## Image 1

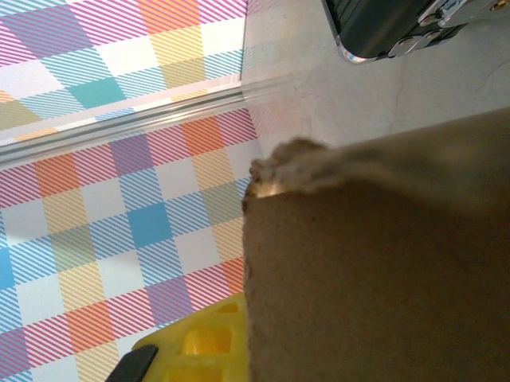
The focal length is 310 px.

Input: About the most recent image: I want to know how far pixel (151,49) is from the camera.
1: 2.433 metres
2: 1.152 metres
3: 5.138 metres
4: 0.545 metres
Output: 4
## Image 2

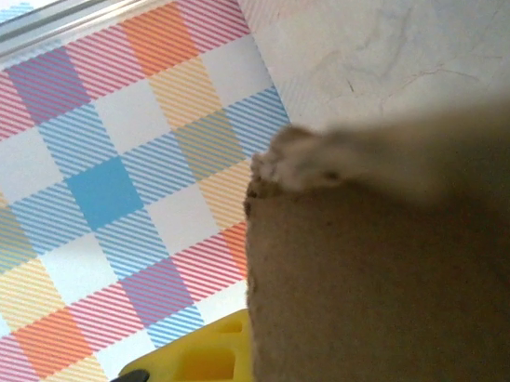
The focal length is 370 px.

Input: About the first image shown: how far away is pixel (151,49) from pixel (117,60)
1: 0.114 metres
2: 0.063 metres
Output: 2
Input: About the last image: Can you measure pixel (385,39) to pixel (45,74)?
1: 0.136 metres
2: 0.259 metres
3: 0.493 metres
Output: 3
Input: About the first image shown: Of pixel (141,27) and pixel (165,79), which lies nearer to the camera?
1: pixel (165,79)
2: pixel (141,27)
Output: 2
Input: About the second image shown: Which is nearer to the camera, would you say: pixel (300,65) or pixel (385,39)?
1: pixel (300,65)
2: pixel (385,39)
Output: 2
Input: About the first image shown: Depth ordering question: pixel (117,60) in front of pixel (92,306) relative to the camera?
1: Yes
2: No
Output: 1
